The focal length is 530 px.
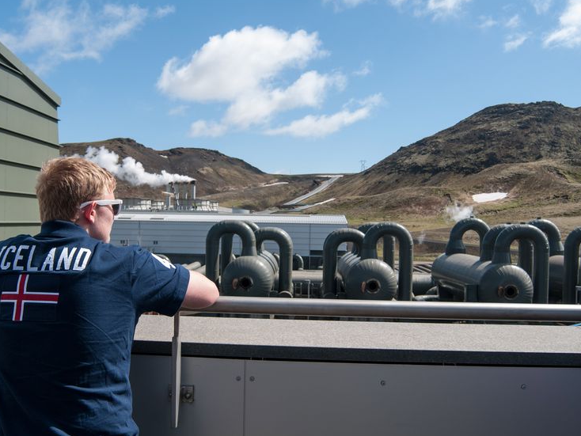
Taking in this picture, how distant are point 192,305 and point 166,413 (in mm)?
853

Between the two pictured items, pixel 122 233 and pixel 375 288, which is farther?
pixel 122 233

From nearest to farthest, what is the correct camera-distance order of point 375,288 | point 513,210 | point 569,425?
point 569,425, point 375,288, point 513,210

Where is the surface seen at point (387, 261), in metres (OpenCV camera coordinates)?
(2.62, 1.18, 14.34)

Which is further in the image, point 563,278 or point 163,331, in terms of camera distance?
point 563,278

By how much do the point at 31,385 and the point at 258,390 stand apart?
1.17 metres

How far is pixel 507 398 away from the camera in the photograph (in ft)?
8.49

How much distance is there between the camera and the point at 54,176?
1878 millimetres

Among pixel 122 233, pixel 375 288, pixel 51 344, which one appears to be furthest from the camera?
pixel 122 233

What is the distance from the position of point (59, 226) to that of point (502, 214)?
77.9m

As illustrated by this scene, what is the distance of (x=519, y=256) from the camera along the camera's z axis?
11772mm

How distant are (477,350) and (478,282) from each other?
7432 mm

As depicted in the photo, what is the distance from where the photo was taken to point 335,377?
2.61 meters

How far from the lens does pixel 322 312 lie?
99.5 inches

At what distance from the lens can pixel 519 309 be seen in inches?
98.4

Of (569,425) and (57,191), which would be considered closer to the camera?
(57,191)

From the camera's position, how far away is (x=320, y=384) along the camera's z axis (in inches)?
103

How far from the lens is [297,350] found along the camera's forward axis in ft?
8.57

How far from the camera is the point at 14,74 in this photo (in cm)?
624

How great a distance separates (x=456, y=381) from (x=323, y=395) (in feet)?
2.14

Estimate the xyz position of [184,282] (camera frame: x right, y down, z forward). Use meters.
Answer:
(-0.38, 0.23, 1.93)

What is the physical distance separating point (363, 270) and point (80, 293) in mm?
8496

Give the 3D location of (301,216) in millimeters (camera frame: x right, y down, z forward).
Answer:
(679, -91, 31401)
